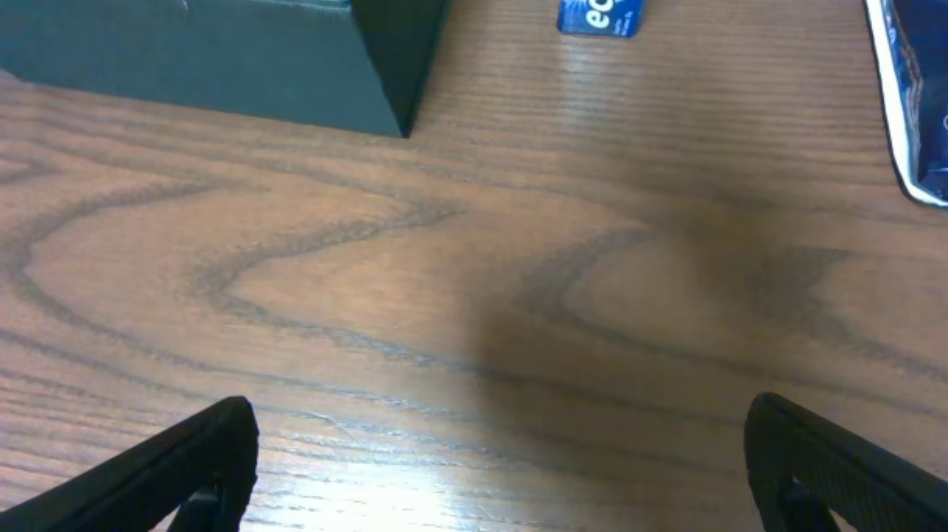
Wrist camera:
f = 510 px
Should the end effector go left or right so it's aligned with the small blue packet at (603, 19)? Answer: right
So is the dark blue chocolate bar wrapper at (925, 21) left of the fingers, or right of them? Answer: right
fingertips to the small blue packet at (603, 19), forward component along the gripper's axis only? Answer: about 18.5 cm
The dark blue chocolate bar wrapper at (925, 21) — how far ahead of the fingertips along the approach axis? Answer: about 16.5 cm
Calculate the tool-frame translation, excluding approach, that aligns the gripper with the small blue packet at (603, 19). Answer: right: 4.9 cm; up: 7.2 cm
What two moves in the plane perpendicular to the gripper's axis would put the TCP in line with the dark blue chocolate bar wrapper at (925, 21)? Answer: right: 18.3 cm; up: 7.1 cm
